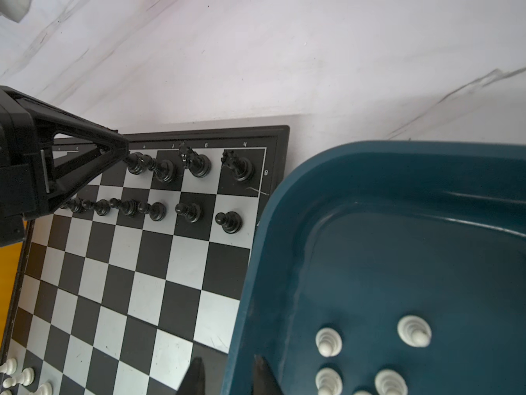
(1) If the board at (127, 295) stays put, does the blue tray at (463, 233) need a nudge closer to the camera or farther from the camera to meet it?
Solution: Farther.
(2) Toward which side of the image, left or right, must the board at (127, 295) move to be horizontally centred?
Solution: Right.
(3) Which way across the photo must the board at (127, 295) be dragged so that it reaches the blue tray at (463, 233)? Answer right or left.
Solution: Right.
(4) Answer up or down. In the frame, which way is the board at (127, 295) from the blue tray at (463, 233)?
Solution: Down.
